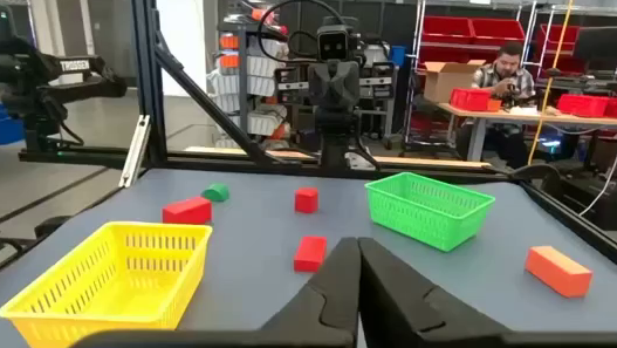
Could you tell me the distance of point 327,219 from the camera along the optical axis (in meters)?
0.555

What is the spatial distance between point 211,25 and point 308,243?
15.358ft

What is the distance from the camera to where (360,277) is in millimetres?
78

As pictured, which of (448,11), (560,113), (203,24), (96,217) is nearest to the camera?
(96,217)

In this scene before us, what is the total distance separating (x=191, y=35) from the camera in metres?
4.584

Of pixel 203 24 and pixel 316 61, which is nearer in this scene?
pixel 316 61

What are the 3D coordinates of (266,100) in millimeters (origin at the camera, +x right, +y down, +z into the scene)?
(-340, -598, 3108)

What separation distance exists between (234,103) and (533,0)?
3482 mm

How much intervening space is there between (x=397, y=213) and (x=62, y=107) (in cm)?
70.9

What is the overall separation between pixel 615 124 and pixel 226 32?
2.652 meters

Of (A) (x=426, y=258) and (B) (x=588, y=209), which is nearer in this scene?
(A) (x=426, y=258)

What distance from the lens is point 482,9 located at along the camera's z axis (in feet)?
13.068

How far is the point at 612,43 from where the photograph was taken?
3.222 metres

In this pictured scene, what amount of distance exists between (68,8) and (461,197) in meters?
5.111

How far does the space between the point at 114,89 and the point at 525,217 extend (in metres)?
0.892

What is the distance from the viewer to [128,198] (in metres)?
0.601

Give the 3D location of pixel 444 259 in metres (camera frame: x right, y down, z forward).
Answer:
(0.167, 0.105, 0.454)

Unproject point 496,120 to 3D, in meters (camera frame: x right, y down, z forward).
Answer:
(1.193, -0.340, 2.352)

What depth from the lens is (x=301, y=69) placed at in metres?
0.595

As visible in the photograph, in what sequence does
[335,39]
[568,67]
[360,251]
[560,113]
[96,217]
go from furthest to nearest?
[568,67] > [560,113] > [335,39] > [96,217] > [360,251]

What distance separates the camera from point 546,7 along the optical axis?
3955mm

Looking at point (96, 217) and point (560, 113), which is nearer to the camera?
point (96, 217)

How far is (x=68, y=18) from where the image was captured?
14.216 ft
